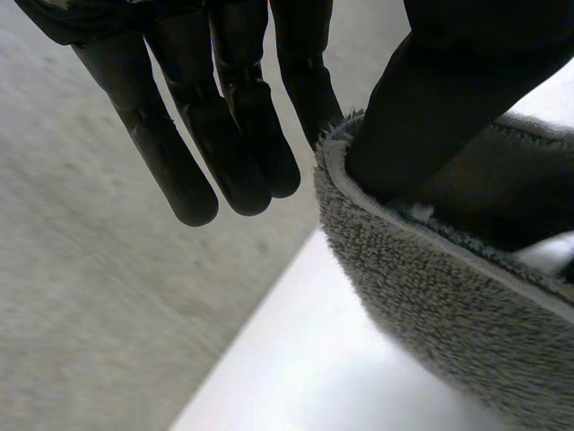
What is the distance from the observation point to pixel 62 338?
547mm

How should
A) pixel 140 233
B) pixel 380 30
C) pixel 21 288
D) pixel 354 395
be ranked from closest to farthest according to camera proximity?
pixel 354 395
pixel 21 288
pixel 140 233
pixel 380 30

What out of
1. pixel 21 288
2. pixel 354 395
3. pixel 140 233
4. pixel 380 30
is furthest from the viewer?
pixel 380 30

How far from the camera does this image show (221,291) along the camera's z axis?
681 mm

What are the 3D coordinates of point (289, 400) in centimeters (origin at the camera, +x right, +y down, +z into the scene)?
(0.2, 21.9, 42.0)

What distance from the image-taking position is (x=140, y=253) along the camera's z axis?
24.43 inches

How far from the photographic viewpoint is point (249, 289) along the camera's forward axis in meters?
0.709

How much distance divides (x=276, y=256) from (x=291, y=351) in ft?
0.904

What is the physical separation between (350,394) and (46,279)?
1.607 ft

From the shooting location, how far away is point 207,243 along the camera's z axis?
2.234 ft

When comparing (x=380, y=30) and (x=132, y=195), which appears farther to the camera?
(x=380, y=30)

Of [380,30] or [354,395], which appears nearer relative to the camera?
[354,395]

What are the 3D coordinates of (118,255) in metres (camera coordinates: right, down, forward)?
(-0.291, 0.064, 0.604)

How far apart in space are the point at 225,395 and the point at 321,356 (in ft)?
0.668

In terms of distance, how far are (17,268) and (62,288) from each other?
0.068 meters

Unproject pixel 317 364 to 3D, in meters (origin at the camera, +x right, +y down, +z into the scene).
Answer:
(0.037, 0.179, 0.431)

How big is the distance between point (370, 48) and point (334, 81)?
0.192m

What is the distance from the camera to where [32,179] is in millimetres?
559

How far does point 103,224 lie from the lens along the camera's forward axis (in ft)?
1.966

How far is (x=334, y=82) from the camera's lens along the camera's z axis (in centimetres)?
90.1

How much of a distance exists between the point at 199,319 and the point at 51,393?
244 mm

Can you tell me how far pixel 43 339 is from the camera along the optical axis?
0.535 metres

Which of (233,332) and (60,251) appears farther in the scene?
(233,332)
